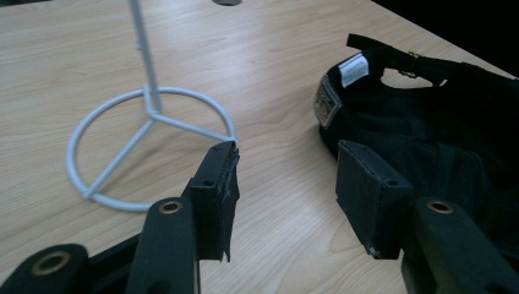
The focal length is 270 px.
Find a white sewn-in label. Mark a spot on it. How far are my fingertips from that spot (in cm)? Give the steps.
Where the fingertips would meet: at (283, 162), depth ≈ 11.2 cm
White sewn-in label: at (354, 69), depth ≈ 21.2 cm
Forward = object depth − fingertip depth = 21.2 − 11.2 = 10.0 cm
Right of the fingertips ≈ 6.6 cm
Down from the fingertips ≈ -6.9 cm
Straight-line distance = √(forward² + right² + down²) = √(10.0² + 6.6² + (-6.9)²) = 13.8 cm
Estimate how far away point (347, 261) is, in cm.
18.1
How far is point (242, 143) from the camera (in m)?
0.237
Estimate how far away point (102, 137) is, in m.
0.225
